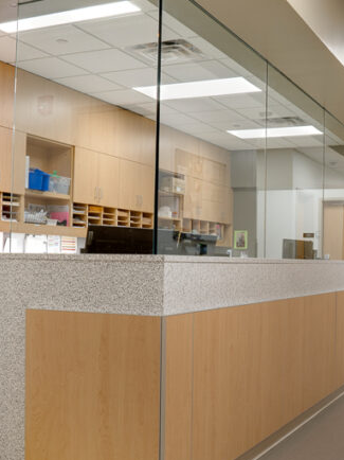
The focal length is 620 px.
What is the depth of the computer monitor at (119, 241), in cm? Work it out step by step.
Opposite edges: (86, 239), (153, 241)
Physical size ≈ 31.3 cm
Size in the image = √((153 - 86)² + (241 - 239)²) = 67 px
Distance from the camera = focal length × physical size / size in the image = 620 × 31.3 / 67 = 289.6 cm
